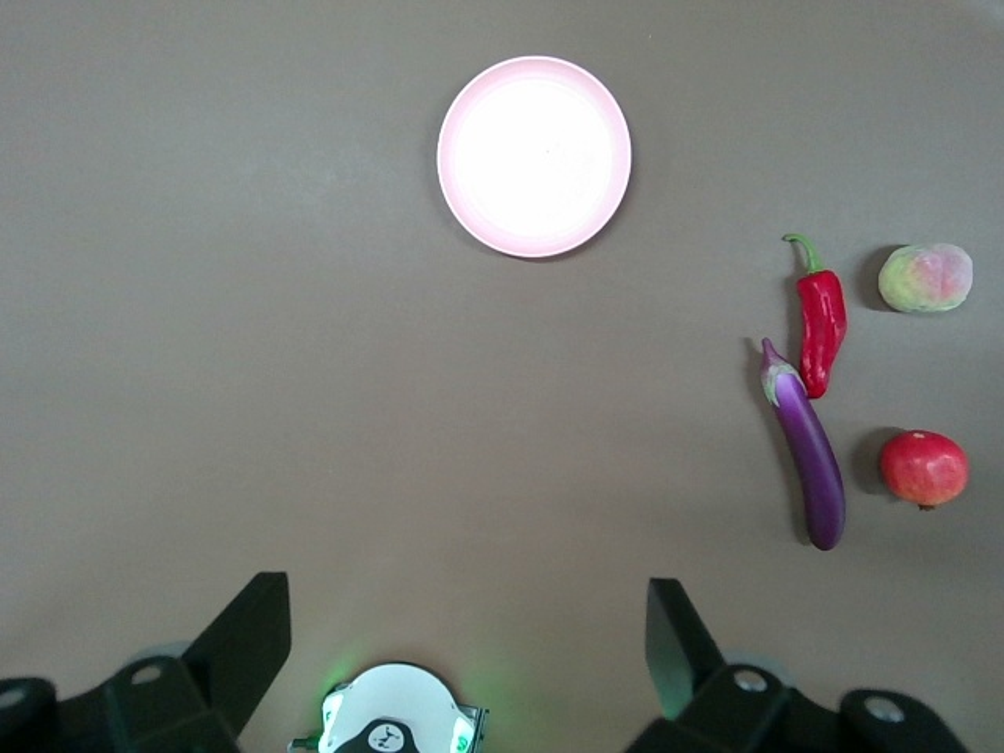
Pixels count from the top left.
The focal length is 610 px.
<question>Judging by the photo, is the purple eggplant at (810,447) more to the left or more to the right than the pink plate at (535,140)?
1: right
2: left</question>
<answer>1: right</answer>
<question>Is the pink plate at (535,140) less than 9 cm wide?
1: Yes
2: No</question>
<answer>2: No</answer>
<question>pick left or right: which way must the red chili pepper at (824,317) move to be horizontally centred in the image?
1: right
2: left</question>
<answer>2: left</answer>
